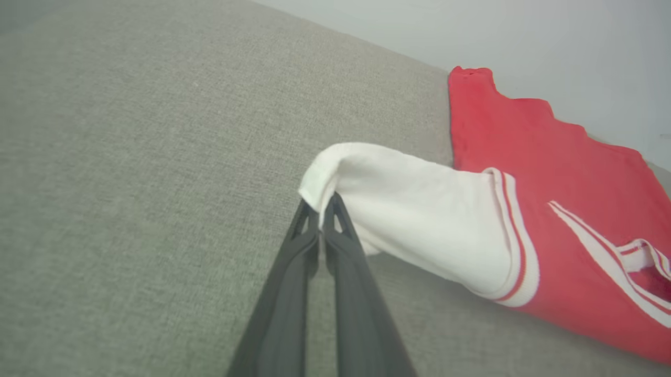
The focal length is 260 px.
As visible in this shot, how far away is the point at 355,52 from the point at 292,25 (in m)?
0.093

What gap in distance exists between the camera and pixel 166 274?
12.5cm

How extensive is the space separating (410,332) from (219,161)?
0.511ft

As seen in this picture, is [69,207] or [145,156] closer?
[69,207]

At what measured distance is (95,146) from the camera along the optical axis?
0.500 feet

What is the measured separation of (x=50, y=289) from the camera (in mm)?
108

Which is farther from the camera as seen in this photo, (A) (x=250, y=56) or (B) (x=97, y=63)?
(A) (x=250, y=56)

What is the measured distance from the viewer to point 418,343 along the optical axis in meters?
0.139

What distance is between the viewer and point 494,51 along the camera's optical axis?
0.532m

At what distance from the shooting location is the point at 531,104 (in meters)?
0.360

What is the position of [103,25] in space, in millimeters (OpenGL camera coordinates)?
(-226, 152, -239)

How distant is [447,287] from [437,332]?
28 mm

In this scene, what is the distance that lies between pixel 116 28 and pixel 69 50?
5.5 centimetres

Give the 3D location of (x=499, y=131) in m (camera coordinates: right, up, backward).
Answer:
(0.185, 0.055, -0.283)

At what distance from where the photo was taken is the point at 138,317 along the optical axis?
113 mm

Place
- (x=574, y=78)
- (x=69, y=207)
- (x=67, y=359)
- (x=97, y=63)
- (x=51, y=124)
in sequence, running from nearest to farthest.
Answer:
(x=67, y=359) → (x=69, y=207) → (x=51, y=124) → (x=97, y=63) → (x=574, y=78)

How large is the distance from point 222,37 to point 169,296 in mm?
257

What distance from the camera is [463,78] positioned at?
35.7 centimetres

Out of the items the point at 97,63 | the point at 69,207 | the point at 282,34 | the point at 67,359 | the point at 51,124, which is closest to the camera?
the point at 67,359

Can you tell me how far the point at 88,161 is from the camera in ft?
0.478

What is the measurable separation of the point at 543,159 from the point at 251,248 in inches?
12.09

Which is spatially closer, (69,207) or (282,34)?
(69,207)

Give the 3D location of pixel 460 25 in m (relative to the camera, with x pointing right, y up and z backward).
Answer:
(0.257, 0.314, -0.510)
